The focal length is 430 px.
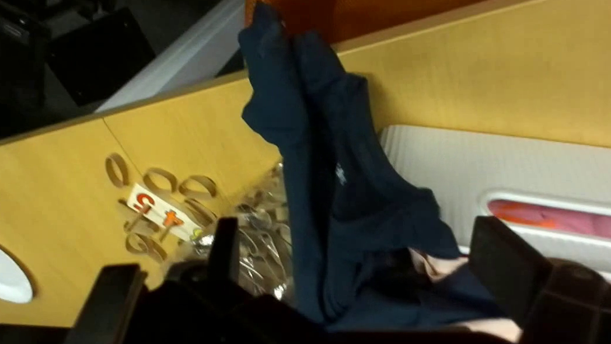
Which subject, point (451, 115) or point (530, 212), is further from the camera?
point (451, 115)

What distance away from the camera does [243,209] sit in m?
0.433

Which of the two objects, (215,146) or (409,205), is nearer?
(409,205)

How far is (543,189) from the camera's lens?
0.324 metres

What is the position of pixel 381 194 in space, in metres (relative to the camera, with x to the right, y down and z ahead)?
(0.056, 0.017, 0.319)

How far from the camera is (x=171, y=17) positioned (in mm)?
1271

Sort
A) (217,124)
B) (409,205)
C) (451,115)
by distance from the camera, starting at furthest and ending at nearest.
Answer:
(217,124) > (451,115) > (409,205)

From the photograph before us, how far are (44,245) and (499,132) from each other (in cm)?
75.7

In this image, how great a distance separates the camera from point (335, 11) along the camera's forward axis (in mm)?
634

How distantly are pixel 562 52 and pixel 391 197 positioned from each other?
17.4 centimetres

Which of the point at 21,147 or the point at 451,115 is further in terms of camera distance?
the point at 21,147

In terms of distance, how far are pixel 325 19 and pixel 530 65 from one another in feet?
1.105

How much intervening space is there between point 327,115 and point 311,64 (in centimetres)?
4.5

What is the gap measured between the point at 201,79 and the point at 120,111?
0.156 m

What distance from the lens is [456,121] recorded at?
397 mm

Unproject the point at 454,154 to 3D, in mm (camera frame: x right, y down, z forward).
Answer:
(123, -14, 365)

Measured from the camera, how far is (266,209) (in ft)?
1.380

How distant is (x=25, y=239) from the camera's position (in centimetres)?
75.0

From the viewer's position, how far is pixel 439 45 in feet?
1.184

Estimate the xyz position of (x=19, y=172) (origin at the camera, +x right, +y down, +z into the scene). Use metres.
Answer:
(-0.435, 0.001, 0.628)

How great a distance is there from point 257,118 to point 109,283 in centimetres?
28.1

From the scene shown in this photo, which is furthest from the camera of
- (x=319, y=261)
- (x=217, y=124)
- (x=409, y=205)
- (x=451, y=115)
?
(x=217, y=124)

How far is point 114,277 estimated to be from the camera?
0.344ft
